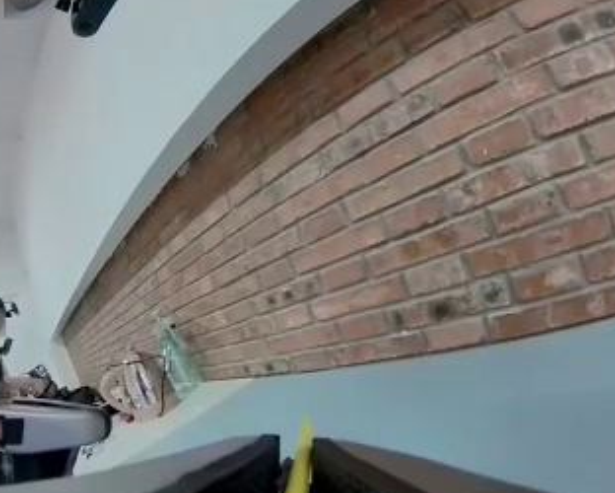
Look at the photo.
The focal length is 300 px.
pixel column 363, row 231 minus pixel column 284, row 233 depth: -11.1 cm.
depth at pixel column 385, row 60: 51.0 cm.
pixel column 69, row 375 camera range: 269.9 cm.
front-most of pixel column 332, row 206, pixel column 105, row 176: Pixel column 332, row 206.
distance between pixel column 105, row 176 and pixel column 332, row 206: 82.4 cm.
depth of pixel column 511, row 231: 43.3 cm.
